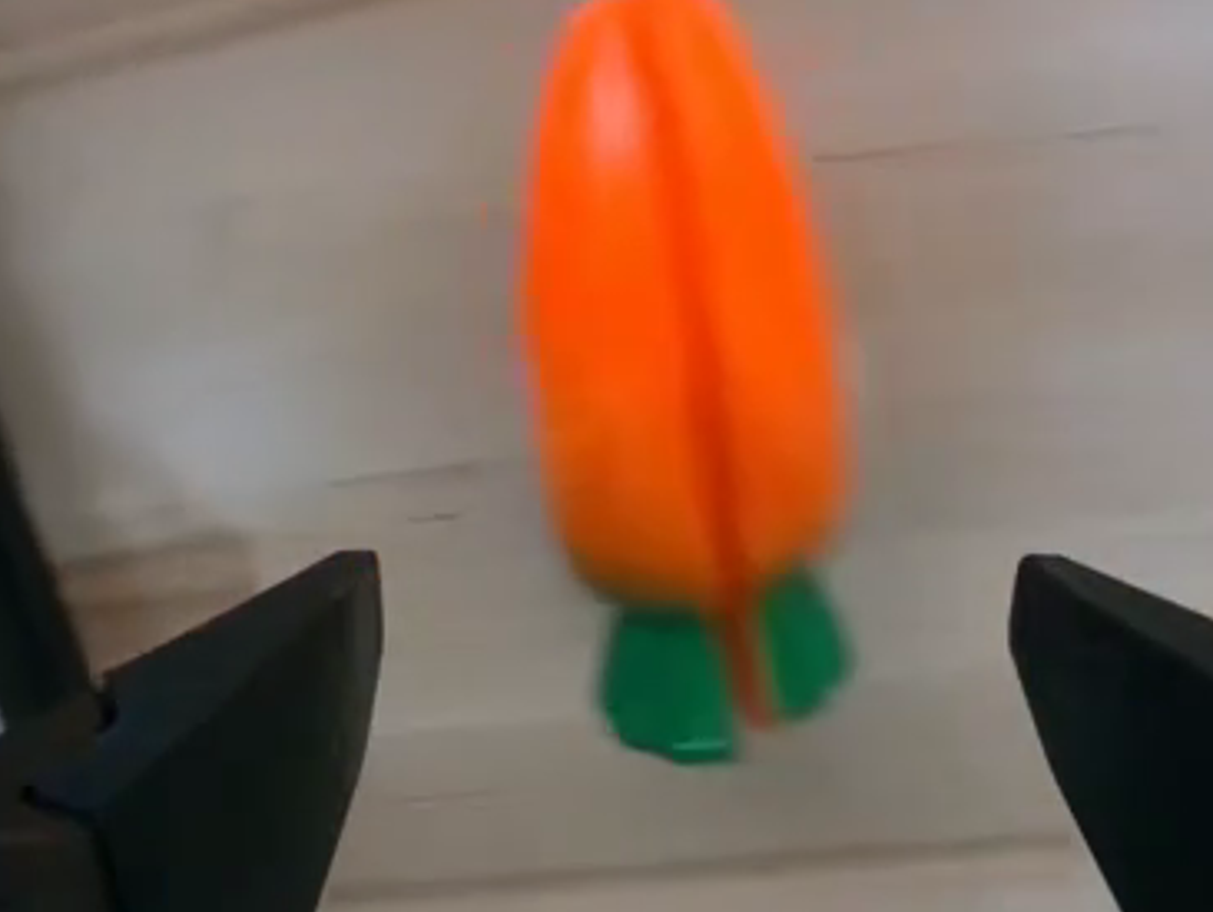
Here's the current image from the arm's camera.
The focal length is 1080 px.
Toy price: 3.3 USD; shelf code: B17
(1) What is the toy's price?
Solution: The toy's price is 3.3 USD.
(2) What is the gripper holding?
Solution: Nothing
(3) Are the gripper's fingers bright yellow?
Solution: No, they're black
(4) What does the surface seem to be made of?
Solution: Pale wood, or wood-look planks
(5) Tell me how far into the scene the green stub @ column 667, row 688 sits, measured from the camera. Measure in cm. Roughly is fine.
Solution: 14
